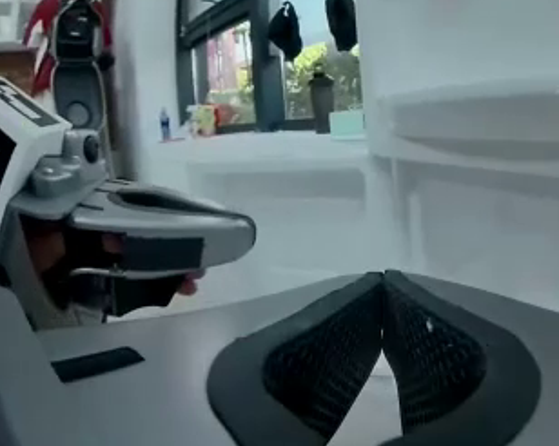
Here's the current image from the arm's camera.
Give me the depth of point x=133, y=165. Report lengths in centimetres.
219.8

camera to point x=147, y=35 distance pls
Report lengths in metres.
1.616

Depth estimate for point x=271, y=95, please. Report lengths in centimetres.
119.3

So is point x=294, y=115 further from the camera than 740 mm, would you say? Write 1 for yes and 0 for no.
1

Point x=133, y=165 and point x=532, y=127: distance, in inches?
98.2

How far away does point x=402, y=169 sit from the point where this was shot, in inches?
10.6

